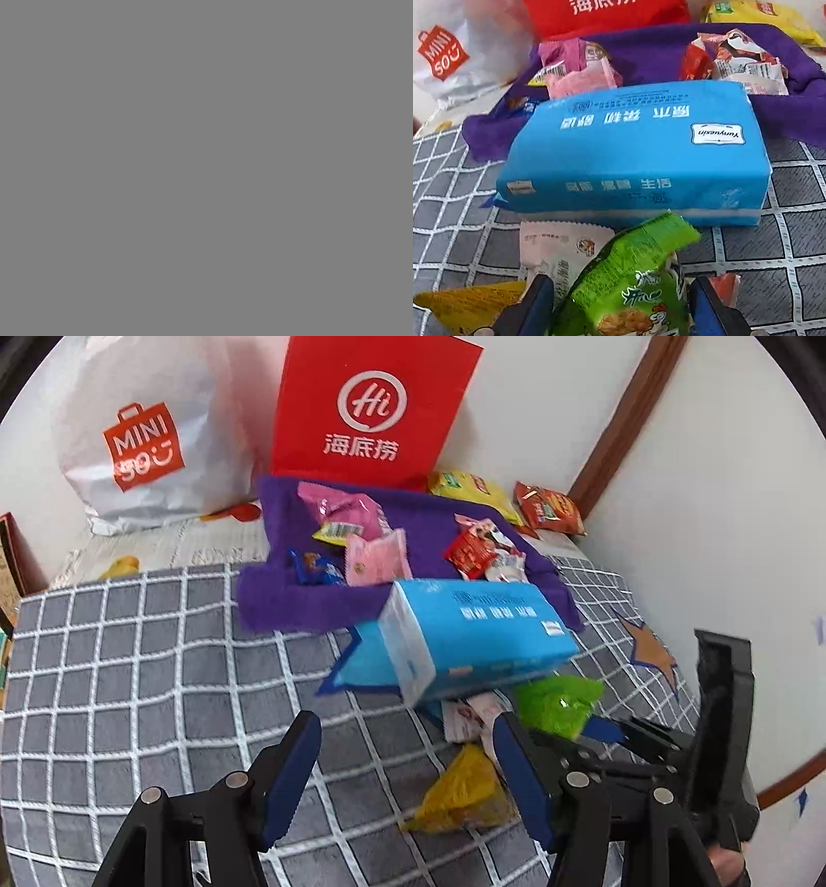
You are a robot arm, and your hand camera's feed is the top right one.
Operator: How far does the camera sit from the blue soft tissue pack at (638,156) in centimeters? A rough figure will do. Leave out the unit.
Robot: 14
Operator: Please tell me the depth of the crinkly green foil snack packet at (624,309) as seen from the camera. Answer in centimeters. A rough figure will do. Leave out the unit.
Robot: 9
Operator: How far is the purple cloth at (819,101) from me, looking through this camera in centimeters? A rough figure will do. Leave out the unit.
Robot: 17
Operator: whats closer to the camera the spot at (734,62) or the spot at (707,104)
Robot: spot at (707,104)
